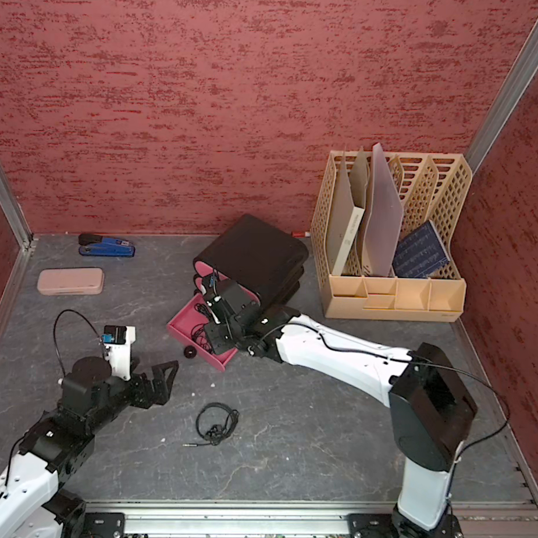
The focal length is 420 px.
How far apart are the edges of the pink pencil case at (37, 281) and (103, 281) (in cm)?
17.3
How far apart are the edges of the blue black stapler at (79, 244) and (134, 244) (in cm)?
15.2
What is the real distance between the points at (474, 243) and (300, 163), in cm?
48.1
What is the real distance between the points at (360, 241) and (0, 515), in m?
0.82
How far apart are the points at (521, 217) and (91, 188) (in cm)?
102.7
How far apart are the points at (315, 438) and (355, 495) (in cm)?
12.3
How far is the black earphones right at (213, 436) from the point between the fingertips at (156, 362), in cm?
20.5
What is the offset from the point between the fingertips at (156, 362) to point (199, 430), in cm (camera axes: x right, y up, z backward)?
8.1, -15.6, -6.9
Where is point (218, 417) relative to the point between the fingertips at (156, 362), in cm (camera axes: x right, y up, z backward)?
12.1, -13.6, -9.1
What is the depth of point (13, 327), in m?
1.04
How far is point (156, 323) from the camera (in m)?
1.04
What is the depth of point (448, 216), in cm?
109.4
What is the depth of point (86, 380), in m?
0.60
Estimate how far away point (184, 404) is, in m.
0.91
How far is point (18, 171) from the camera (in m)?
1.10
